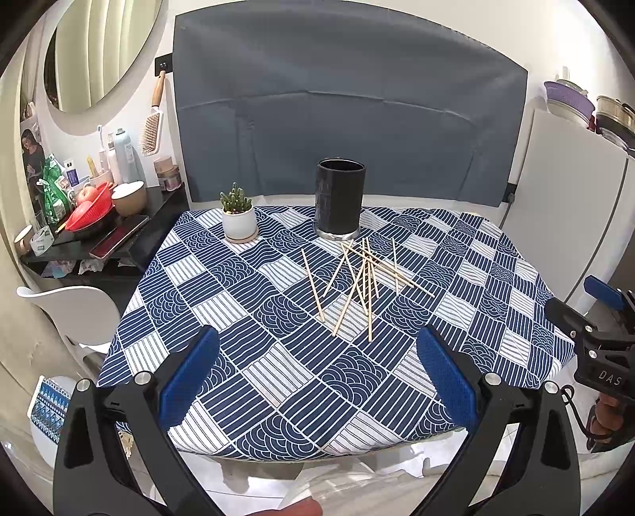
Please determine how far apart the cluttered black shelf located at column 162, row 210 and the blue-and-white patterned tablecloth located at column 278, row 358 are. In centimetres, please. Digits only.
49.9
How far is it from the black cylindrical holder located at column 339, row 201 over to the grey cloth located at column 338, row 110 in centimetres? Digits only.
29.2
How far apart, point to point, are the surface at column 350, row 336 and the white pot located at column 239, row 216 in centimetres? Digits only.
32.9
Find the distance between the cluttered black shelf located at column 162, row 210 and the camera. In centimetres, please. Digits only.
54.8
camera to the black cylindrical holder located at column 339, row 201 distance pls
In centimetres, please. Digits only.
51.0
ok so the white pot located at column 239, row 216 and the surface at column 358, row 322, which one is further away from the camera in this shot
white pot located at column 239, row 216
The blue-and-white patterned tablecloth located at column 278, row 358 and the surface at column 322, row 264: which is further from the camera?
surface at column 322, row 264
